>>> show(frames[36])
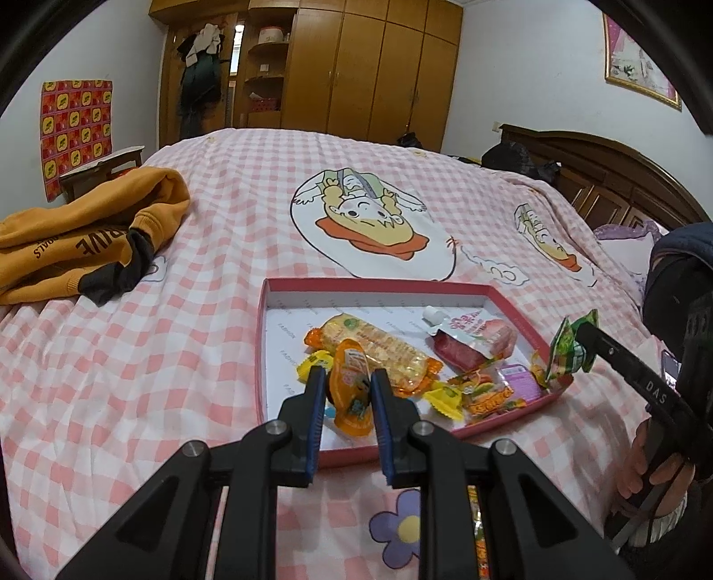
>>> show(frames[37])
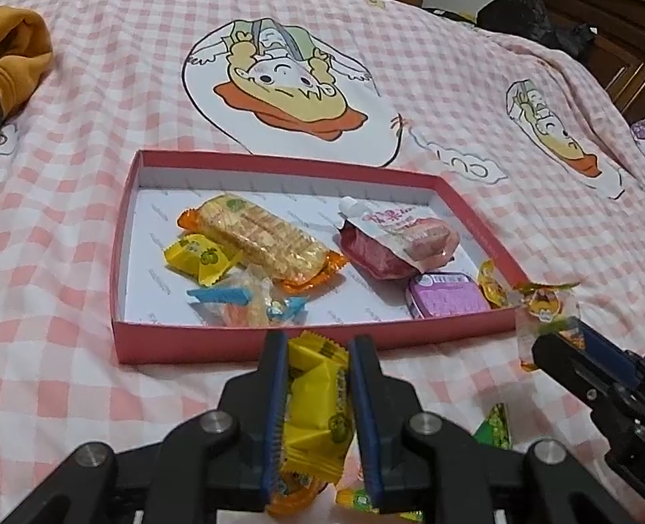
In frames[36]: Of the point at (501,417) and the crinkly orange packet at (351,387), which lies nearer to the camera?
the crinkly orange packet at (351,387)
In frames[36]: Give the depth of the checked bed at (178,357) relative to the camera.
0.175m
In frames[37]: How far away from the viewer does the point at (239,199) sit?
0.280m
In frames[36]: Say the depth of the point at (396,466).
0.068m
